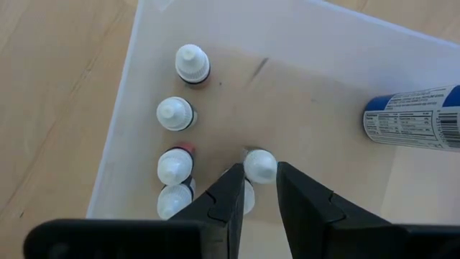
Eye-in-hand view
is the white-capped bottle at (176, 114) thinner than 0.89 cm across
No.
